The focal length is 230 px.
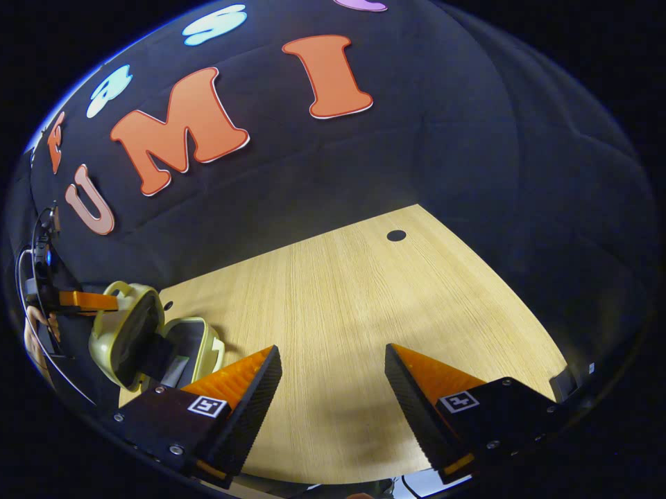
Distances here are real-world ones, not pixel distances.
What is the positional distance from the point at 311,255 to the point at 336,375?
0.39m

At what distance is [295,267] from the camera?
24.09 inches

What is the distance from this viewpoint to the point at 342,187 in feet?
1.97

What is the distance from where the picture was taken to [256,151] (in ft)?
1.56

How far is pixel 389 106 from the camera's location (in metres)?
0.44

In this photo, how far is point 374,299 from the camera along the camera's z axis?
1.443 feet

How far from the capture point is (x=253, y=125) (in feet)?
1.39

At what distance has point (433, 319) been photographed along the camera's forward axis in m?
0.36

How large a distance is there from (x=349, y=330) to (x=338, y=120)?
534 millimetres

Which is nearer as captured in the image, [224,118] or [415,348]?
[415,348]

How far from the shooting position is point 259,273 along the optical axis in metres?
0.64

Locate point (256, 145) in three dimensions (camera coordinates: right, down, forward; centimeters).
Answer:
(-18.3, -28.8, 46.4)

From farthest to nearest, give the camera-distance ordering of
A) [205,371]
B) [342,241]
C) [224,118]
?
[342,241] → [224,118] → [205,371]

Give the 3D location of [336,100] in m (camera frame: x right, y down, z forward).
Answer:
(0.013, -0.403, 0.419)

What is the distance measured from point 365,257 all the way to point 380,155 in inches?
12.39

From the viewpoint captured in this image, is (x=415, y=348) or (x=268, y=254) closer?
(x=415, y=348)

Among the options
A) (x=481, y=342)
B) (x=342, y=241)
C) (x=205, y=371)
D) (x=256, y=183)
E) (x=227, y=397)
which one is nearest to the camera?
(x=227, y=397)

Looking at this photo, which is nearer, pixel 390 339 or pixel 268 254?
pixel 390 339

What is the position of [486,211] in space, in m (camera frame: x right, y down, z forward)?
(0.501, -0.146, 0.590)

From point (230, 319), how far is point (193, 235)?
324mm

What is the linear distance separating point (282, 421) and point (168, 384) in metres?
0.31

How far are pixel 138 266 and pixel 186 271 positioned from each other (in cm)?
23.5

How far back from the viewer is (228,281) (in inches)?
25.82
